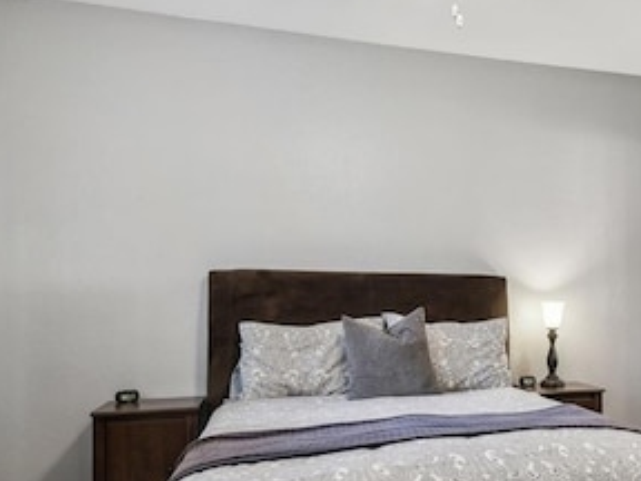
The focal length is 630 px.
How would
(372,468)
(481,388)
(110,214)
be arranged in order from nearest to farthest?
(372,468)
(481,388)
(110,214)

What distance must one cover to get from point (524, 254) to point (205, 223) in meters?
1.87

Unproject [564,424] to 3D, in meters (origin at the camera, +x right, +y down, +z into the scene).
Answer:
(0.81, 0.61, 1.93)

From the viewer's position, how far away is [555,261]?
12.5 ft

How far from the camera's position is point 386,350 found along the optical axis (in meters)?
2.92

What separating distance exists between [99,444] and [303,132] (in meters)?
1.91

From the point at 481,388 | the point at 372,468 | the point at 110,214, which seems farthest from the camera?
the point at 110,214

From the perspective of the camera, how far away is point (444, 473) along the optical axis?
1543mm

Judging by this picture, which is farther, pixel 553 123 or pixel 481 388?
pixel 553 123

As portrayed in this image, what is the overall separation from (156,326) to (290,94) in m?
1.47

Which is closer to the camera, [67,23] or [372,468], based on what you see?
[372,468]

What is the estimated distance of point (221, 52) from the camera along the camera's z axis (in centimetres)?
377

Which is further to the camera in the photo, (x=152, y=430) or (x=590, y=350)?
(x=590, y=350)

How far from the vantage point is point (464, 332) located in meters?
3.30

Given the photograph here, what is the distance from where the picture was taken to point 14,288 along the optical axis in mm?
3570

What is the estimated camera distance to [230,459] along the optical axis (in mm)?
1766

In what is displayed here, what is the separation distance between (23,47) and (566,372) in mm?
3470

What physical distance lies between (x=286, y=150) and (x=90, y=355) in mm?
1485

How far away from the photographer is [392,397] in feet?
9.25

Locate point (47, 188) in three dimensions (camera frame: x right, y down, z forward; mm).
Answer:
(-1310, -237, 3637)

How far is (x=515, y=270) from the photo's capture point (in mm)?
3802

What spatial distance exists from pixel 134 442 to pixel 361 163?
6.20 feet

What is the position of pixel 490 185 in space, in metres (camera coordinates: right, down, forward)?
(1.07, -0.34, 3.84)
